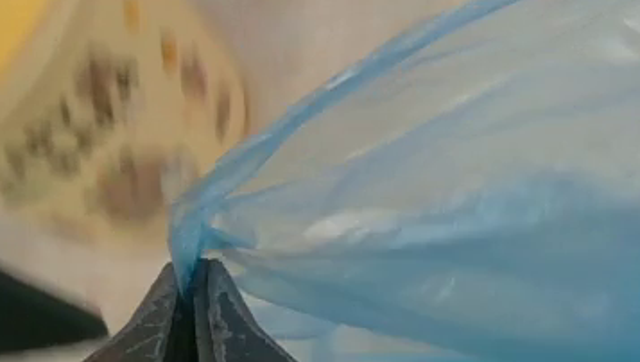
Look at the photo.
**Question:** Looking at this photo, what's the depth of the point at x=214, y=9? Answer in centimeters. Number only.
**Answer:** 69.2

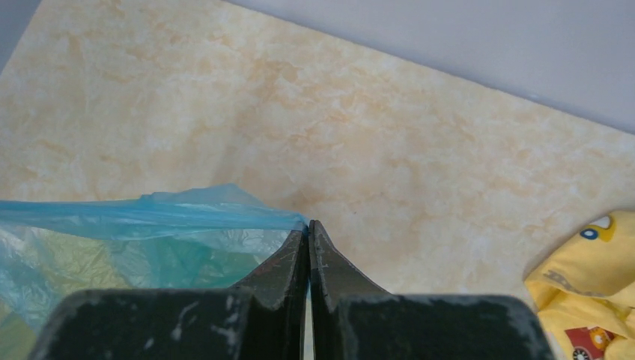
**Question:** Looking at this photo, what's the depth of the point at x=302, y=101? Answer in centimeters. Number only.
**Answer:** 49.1

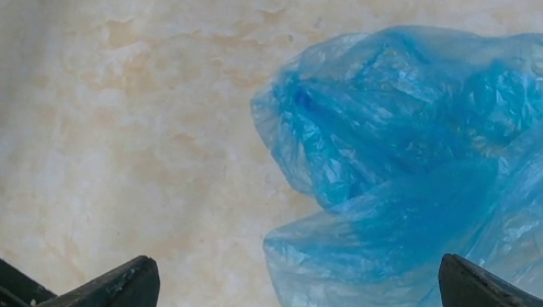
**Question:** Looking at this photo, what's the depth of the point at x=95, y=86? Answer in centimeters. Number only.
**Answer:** 46.4

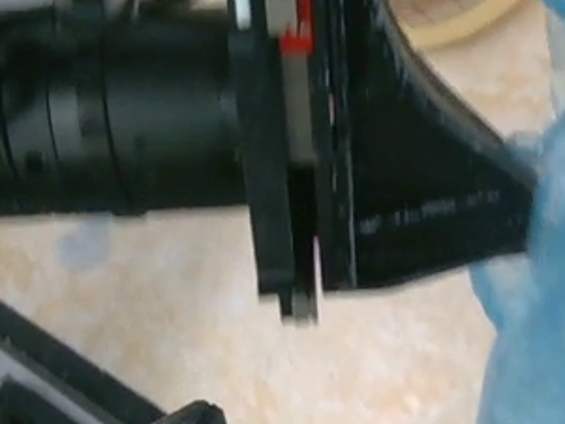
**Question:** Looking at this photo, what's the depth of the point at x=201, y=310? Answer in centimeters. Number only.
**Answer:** 58.0

